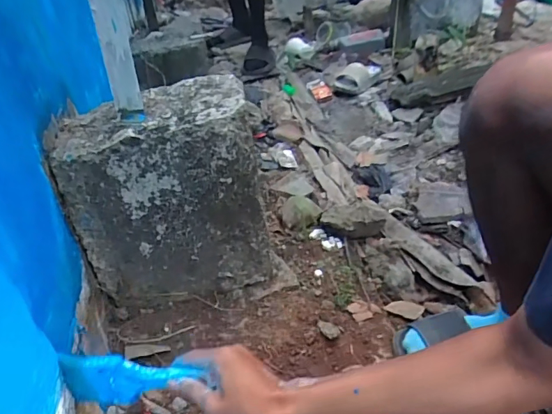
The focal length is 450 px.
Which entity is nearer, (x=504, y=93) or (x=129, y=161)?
(x=504, y=93)

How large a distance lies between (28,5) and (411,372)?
73.3 centimetres

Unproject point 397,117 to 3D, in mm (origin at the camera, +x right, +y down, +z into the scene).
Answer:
(375, -276, 1401)

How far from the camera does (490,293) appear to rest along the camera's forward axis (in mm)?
830

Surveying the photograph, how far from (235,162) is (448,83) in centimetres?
105.4

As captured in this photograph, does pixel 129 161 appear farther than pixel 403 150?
No

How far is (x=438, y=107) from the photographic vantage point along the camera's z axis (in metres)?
1.406

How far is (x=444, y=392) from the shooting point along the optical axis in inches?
16.17

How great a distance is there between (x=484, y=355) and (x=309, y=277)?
0.455 m

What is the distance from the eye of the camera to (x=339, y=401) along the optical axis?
0.436 m

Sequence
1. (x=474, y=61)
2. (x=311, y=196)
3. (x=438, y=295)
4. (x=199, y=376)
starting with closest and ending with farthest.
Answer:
(x=199, y=376) < (x=438, y=295) < (x=311, y=196) < (x=474, y=61)

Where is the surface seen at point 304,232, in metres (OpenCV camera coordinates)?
(0.058, 0.052, 0.931)

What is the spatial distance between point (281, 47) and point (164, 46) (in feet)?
2.425

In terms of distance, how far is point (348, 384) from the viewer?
0.441 meters

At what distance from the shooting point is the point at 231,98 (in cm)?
68.4

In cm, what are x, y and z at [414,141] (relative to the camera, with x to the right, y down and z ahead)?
(39.2, -18.5, 128.8)

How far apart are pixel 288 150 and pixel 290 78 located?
51.0 centimetres

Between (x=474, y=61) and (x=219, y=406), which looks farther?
(x=474, y=61)

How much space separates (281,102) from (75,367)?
1.113m

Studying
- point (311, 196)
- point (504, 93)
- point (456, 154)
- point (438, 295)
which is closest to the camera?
point (504, 93)

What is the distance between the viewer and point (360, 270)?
0.842 meters

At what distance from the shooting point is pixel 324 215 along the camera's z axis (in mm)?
925

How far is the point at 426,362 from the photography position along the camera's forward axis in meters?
0.429
